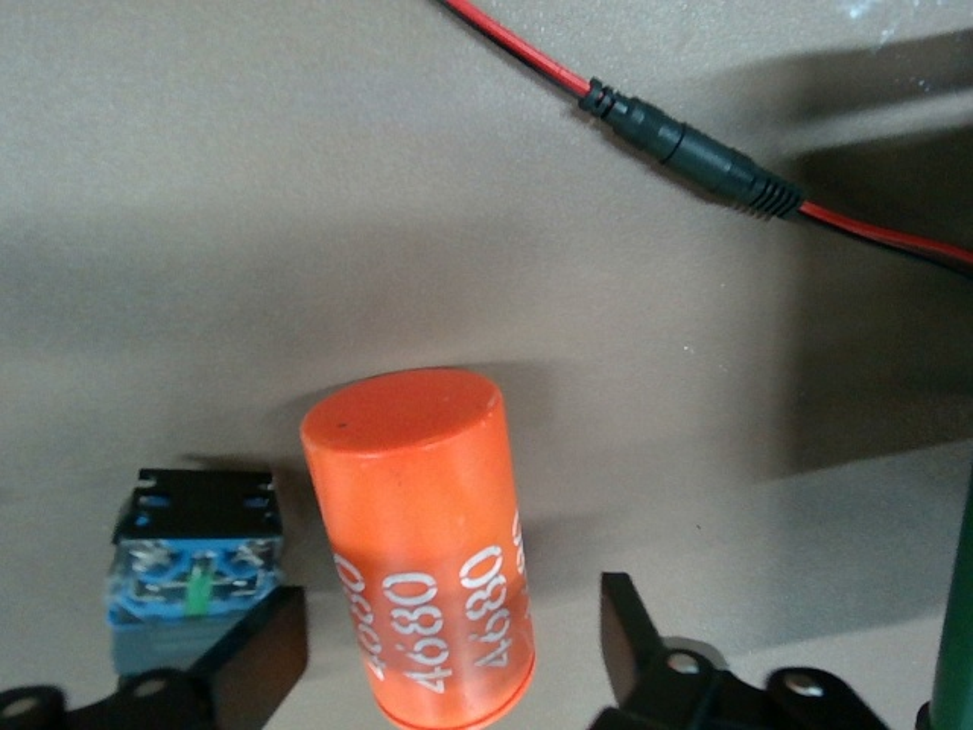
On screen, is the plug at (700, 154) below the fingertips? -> no
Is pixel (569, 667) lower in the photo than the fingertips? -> yes
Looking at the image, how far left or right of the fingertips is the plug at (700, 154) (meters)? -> 0.06m to the right
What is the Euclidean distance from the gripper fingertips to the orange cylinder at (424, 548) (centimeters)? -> 5cm
